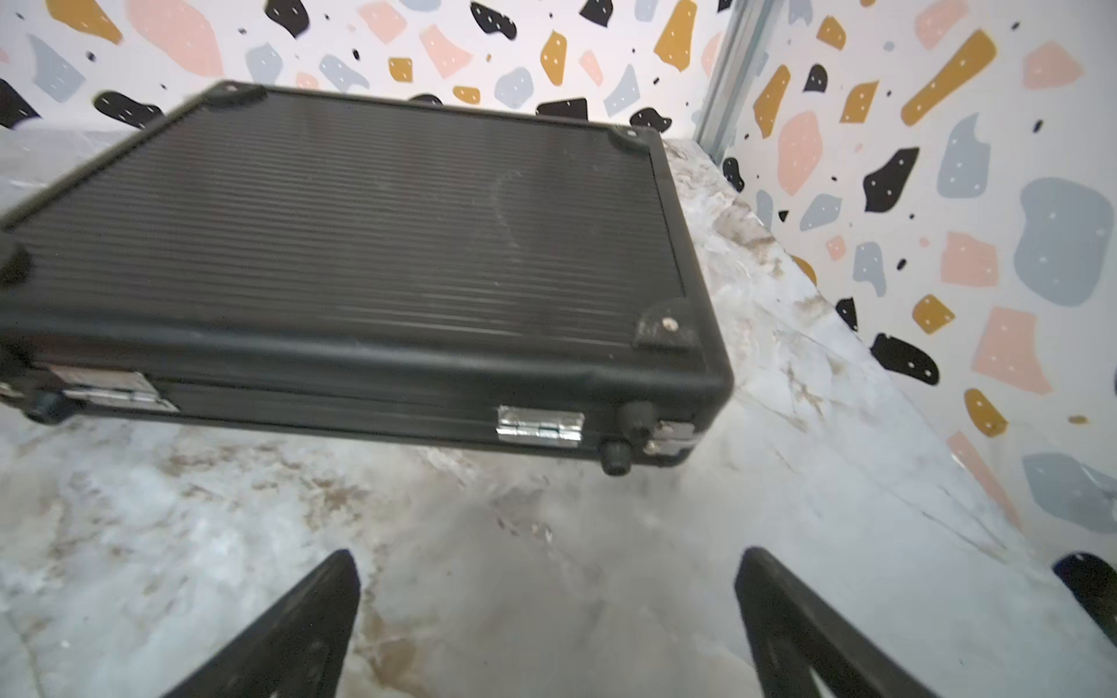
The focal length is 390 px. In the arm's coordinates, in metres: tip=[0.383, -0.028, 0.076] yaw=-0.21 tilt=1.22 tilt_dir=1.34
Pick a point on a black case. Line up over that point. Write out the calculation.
Black case: pixel (362, 241)
Going straight down, the gripper lands at: (539, 626)
Gap right in the picture ≈ -0.083 m
Gap up in the picture ≈ 0.115 m
Picture right, in the arm's axes = (cos(yaw), sin(yaw)) = (cos(-0.21), sin(-0.21)) = (0.978, -0.208)
Picture up, in the arm's axes = (-sin(yaw), cos(yaw)) = (0.208, 0.978)
Move = gap right × picture right + gap up × picture up = -0.083 × (0.978, -0.208) + 0.115 × (0.208, 0.978) = (-0.057, 0.130) m
New position = tip + move = (0.383, -0.028) + (-0.057, 0.130) = (0.326, 0.102) m
Distance to move = √((-0.057)² + 0.130²) = 0.142 m
Lined up before the move (within 0.02 m)? 0.142 ≥ 0.02, so no
